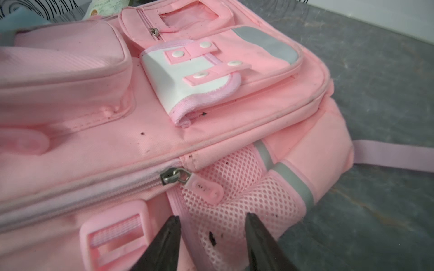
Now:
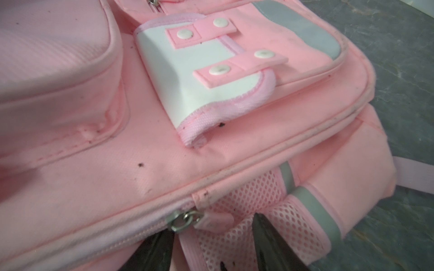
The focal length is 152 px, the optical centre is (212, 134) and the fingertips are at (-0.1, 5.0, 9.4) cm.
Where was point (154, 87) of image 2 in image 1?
[153, 90]
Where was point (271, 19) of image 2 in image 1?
[246, 39]
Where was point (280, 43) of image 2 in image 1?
[251, 56]
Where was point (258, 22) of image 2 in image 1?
[235, 42]
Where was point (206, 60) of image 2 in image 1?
[192, 70]
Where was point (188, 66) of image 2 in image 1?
[179, 74]
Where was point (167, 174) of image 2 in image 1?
[161, 140]
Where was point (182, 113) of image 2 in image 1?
[172, 103]
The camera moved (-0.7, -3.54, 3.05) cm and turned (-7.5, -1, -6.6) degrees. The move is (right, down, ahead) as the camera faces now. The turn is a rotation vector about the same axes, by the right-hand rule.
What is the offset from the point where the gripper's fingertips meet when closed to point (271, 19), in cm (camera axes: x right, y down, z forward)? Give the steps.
In image 1: (246, 39)
Lens distortion: small
Corrected for the turn = (246, 39) rotated by (7.5, 1, 6.6) degrees = (265, 14)
Disparity in x = 265 - 271 = -6 px, too small to triangulate
Depth by eye ≈ 15.1 cm
Right of the camera ≈ 5.9 cm
Down from the camera ≈ -10.8 cm
From the fingertips = (right, down, depth) - fingertips = (5.9, -10.8, 15.1) - (-0.1, 5.0, 9.4) = (6.0, -15.8, 5.7) cm
If I closed now, would that point be between the fingertips? no
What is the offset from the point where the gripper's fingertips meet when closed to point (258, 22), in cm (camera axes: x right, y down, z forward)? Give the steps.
In image 1: (235, 42)
Lens distortion: small, but non-square pixels can throw off triangulation
Depth by eye ≈ 14.7 cm
Right of the camera ≈ 4.5 cm
Down from the camera ≈ -10.2 cm
From the fingertips = (right, down, depth) - fingertips = (4.5, -10.2, 14.7) - (-0.1, 5.0, 9.4) = (4.6, -15.2, 5.3) cm
If I closed now, would that point be between the fingertips? no
